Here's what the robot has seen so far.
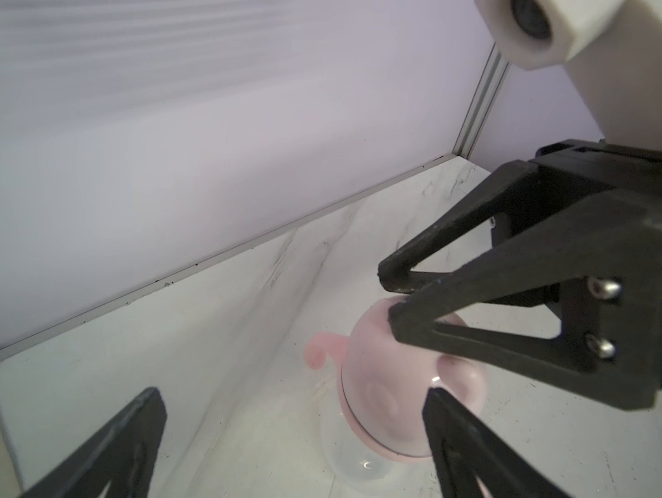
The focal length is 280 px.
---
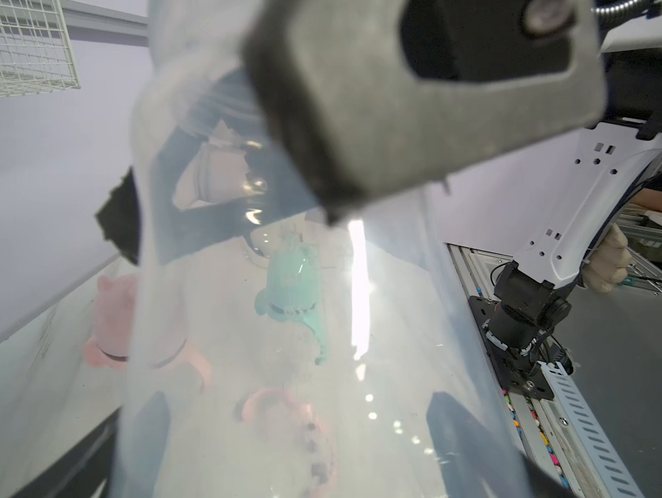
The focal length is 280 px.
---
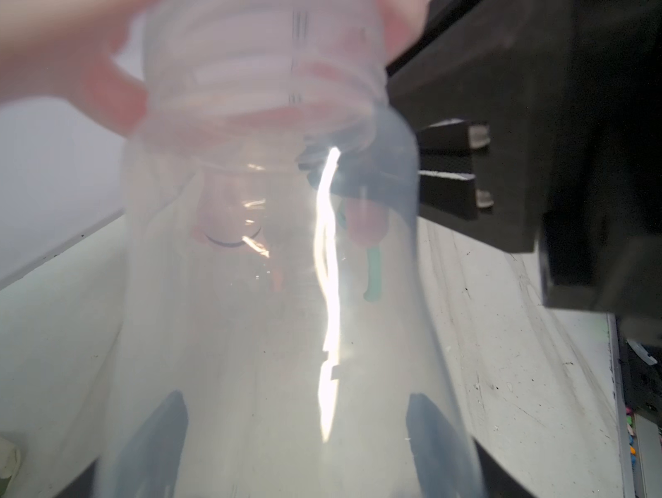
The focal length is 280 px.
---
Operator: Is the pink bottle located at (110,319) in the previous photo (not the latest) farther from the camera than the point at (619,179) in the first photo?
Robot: Yep
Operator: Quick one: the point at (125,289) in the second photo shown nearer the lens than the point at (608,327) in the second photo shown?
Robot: Yep
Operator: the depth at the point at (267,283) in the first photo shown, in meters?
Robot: 0.367 meters
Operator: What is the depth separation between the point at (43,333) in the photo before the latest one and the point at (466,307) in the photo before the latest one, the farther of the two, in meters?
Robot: 0.226 meters
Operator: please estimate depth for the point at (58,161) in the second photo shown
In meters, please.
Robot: 0.410 meters
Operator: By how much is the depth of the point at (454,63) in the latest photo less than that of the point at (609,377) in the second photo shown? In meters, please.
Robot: 0.459 meters
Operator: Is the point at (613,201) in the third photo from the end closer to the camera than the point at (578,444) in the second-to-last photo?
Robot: Yep
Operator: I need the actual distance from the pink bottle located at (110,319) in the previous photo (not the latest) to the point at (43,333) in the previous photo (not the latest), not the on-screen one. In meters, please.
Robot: 0.288 meters
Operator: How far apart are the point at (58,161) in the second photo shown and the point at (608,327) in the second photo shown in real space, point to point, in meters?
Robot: 1.065 meters
